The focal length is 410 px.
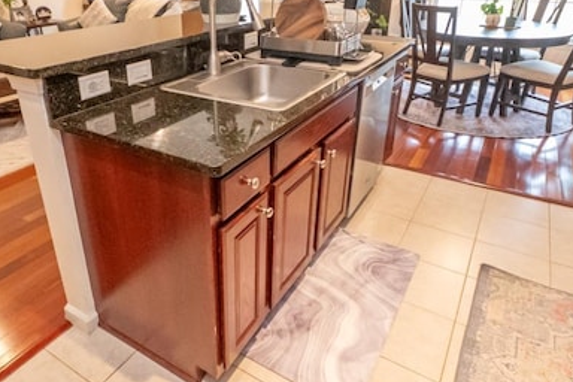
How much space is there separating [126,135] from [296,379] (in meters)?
0.99

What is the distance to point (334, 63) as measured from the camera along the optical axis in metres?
1.76

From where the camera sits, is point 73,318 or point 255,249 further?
point 73,318

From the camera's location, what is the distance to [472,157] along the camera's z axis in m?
3.10

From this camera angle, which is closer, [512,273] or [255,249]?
[255,249]

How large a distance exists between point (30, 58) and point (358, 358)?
146cm

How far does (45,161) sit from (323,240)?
3.84 ft

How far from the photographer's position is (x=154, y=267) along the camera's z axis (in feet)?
4.07

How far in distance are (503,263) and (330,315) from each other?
915 mm

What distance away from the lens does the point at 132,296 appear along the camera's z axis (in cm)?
137

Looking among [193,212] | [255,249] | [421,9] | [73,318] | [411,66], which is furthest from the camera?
[411,66]

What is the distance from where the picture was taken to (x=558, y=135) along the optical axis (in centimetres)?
353

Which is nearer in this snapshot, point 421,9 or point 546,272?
point 546,272

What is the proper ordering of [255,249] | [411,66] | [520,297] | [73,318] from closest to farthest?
[255,249] → [73,318] → [520,297] → [411,66]

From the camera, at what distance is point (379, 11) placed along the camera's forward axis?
5.01 metres

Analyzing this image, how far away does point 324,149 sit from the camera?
1.58 m

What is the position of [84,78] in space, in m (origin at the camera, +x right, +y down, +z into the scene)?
(-0.62, -0.35, 1.19)

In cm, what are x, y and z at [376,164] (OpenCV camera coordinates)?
(51, -16, 246)

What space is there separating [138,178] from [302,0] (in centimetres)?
125

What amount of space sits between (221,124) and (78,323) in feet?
3.29

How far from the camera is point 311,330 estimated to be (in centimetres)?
165

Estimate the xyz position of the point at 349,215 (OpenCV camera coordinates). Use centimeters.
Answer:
(32, 12, 225)

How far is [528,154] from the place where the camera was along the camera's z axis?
3183 mm
